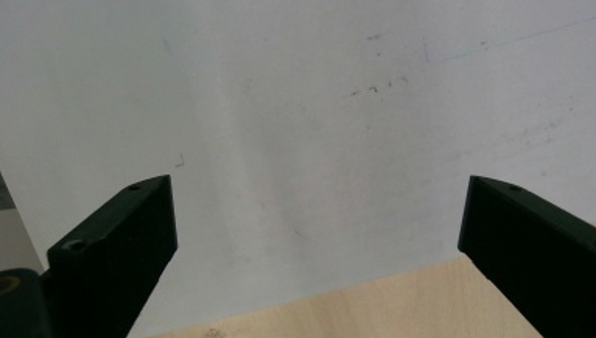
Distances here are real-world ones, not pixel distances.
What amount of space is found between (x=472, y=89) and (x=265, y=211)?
15.0cm

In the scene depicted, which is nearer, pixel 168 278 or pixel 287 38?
pixel 287 38

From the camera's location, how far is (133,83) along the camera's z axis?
0.637 feet

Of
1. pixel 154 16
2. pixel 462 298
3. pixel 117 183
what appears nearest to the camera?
pixel 154 16

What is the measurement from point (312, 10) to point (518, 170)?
6.68 inches

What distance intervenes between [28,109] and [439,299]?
30.0 centimetres

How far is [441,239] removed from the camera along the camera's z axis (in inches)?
9.24

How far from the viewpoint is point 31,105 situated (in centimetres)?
19.1

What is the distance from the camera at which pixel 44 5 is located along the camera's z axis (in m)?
0.18

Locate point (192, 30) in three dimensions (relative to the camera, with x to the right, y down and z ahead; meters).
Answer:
(-0.060, -0.078, 0.189)

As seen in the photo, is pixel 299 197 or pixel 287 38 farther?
pixel 299 197

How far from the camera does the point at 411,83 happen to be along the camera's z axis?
20.9 centimetres

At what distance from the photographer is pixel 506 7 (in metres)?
0.20

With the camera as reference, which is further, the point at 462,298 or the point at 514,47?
the point at 462,298

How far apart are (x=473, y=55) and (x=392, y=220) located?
113mm

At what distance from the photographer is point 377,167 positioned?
21.9cm

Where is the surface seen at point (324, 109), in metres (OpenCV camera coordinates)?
(0.016, -0.036, 0.208)

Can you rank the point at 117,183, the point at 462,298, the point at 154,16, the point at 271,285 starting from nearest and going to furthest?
the point at 154,16
the point at 117,183
the point at 271,285
the point at 462,298

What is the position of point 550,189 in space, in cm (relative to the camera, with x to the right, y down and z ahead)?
(17.0, 1.4, 23.4)

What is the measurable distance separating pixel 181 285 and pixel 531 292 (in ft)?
0.67

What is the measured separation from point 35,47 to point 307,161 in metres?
0.17

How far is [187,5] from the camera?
18.4 cm

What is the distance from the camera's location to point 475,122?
0.22m
